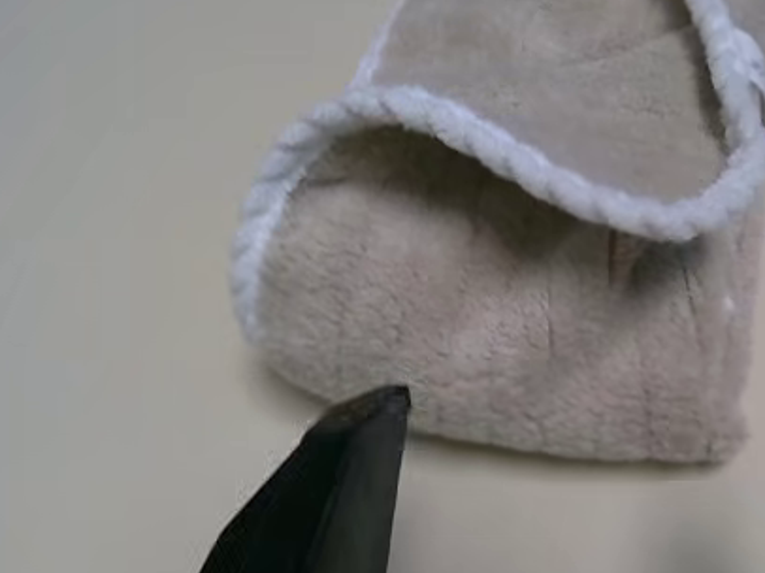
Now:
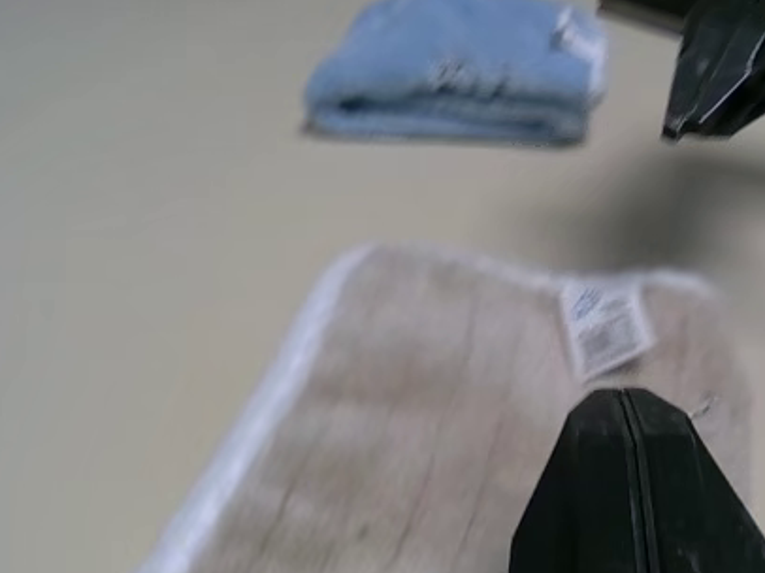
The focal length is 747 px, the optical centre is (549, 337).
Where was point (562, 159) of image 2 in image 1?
out of view
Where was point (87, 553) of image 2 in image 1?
[218, 232]
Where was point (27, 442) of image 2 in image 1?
[154, 152]
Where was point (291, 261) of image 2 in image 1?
out of view
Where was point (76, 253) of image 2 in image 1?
out of view
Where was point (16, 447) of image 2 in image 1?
[146, 156]
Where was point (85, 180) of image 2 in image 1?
out of view
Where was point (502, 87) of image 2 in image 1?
out of view
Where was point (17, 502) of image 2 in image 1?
[156, 197]
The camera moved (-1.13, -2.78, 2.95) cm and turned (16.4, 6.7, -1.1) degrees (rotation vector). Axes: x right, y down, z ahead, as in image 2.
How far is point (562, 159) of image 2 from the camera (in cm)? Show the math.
Match in image 1: out of view, so can't triangulate
Depth ≈ 40.1 cm
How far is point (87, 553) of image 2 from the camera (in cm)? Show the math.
Match in image 1: (218, 232)
Lens distortion: small
Corrected for the turn = (218, 232) rotated by (-16.4, -6.7, 1.1) degrees = (107, 440)
Disparity in y = 440 - 553 = -113 px
Pixels from centre = 440 - 337 = 103 px
Depth = (focal length · move down - pixels from centre · move ahead) / disparity = (747 · (-2.78) - 103 · 2.95) / (-113) = (-2076.66 - 303.85) / (-113) = -2380.51 / (-113) = 21.1 cm
